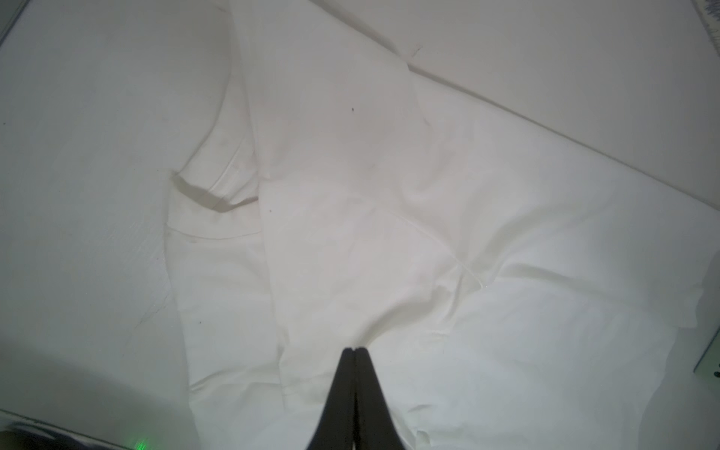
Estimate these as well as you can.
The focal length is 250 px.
- depth to the white t-shirt @ (390, 218): 25 cm
- measured distance the white t-shirt @ (390, 218) to the point at (458, 340): 16 cm
- the point at (371, 345) distance from viewpoint: 26 cm
- the point at (261, 137) or the point at (458, 340) farther away: the point at (458, 340)
- measured distance the point at (121, 56) to the point at (383, 341): 31 cm
- more distant of the point at (378, 114) / the point at (383, 341): the point at (383, 341)
- the point at (121, 56) camera range: 18 cm
- point-to-point distance the point at (378, 114)–the point at (121, 343): 28 cm
